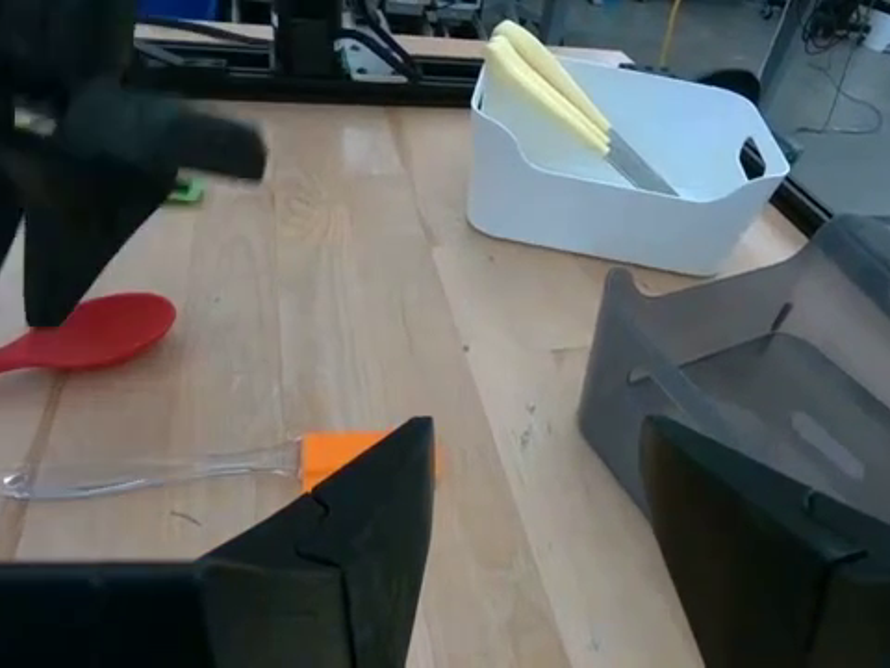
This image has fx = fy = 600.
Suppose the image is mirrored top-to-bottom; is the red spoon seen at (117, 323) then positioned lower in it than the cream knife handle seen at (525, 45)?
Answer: no
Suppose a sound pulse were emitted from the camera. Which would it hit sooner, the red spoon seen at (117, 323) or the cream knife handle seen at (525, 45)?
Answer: the red spoon
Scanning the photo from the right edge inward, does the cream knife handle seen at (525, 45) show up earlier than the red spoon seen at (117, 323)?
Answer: yes
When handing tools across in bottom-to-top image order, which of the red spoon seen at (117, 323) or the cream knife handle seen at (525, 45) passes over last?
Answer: the cream knife handle
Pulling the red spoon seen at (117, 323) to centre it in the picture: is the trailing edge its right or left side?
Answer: left
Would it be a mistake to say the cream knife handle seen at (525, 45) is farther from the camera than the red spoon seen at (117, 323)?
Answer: no
